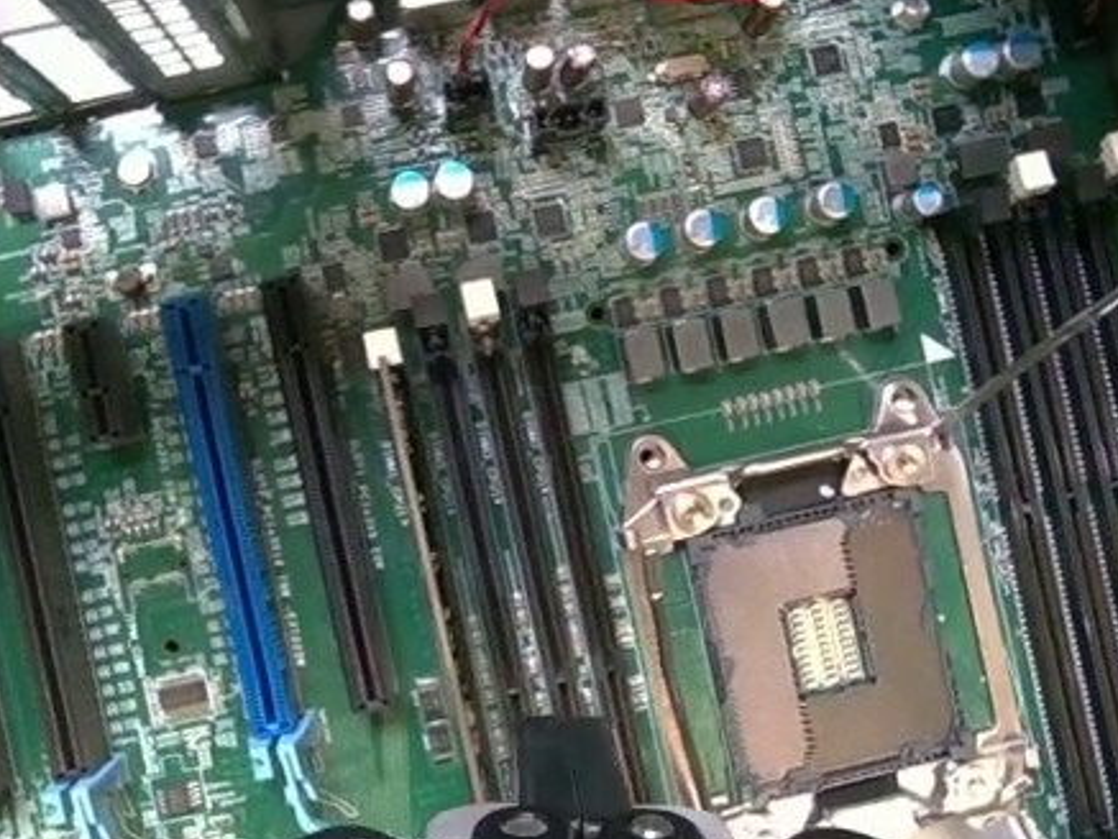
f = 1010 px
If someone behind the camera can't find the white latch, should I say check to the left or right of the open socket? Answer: left
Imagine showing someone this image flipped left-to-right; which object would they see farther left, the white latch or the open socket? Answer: the open socket
